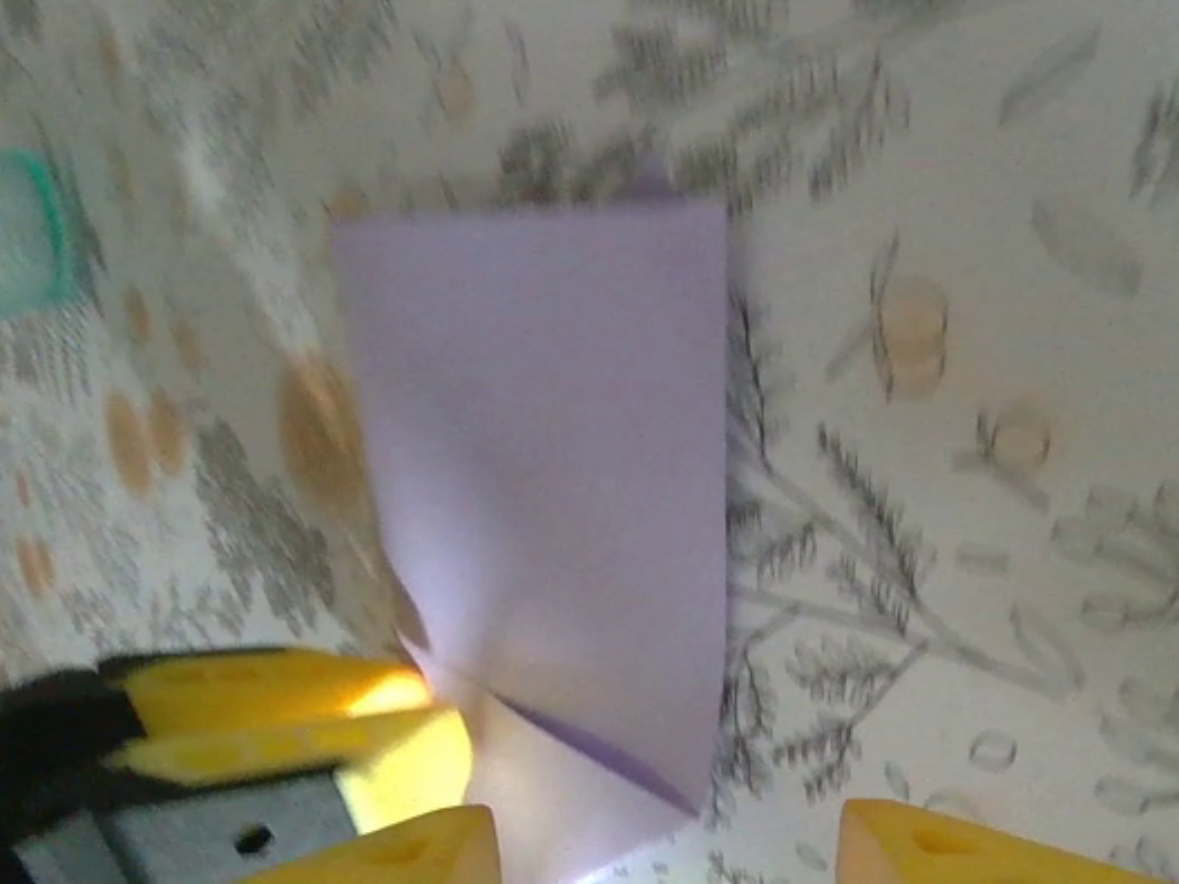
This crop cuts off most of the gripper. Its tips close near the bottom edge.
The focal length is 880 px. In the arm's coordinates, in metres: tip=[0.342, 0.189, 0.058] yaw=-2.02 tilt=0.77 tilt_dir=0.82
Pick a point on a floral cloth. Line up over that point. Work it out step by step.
Floral cloth: at (1046, 351)
Going straight down, the gripper lands at: (880, 704)
Offset right in the picture ~ 0.020 m
Offset up in the picture ~ 0.051 m
Picture right, in the arm's axes = (cos(yaw), sin(yaw)) = (cos(-2.02), sin(-2.02)) = (-0.434, -0.901)
Picture up, in the arm's axes = (-sin(yaw), cos(yaw)) = (0.901, -0.434)
Move = offset right * picture right + offset up * picture up = 0.020 * (-0.434, -0.901) + 0.051 * (0.901, -0.434) = (0.037, -0.040) m
Target = tip + move = (0.342, 0.189) + (0.037, -0.040) = (0.379, 0.149) m
Distance to move = sqrt(0.037**2 + (-0.040)**2) = 0.054 m
Already lined up (within 0.02 m)? 0.054 >= 0.02, so no
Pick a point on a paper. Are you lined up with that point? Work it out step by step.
Paper: at (541, 356)
Going straight down, the gripper lands at: (880, 704)
Offset right in the picture ~ -0.067 m
Offset up in the picture ~ 0.047 m
Picture right, in the arm's axes = (cos(yaw), sin(yaw)) = (cos(-2.02), sin(-2.02)) = (-0.434, -0.901)
Picture up, in the arm's axes = (-sin(yaw), cos(yaw)) = (0.901, -0.434)
Move = offset right * picture right + offset up * picture up = -0.067 * (-0.434, -0.901) + 0.047 * (0.901, -0.434) = (0.071, 0.040) m
Target = tip + move = (0.342, 0.189) + (0.071, 0.040) = (0.413, 0.229) m
Distance to move = sqrt(0.071**2 + 0.040**2) = 0.081 m
Lined up (within 0.02 m)? 0.081 >= 0.02, so no
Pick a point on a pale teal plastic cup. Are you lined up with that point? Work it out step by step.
Pale teal plastic cup: at (5, 244)
Going straight down, the gripper lands at: (880, 704)
Offset right in the picture ~ -0.320 m
Offset up in the picture ~ 0.083 m
Picture right, in the arm's axes = (cos(yaw), sin(yaw)) = (cos(-2.02), sin(-2.02)) = (-0.434, -0.901)
Picture up, in the arm's axes = (-sin(yaw), cos(yaw)) = (0.901, -0.434)
Move = offset right * picture right + offset up * picture up = -0.320 * (-0.434, -0.901) + 0.083 * (0.901, -0.434) = (0.214, 0.252) m
Target = tip + move = (0.342, 0.189) + (0.214, 0.252) = (0.556, 0.441) m
Distance to move = sqrt(0.214**2 + 0.252**2) = 0.331 m
Lined up (within 0.02 m)? 0.331 >= 0.02, so no
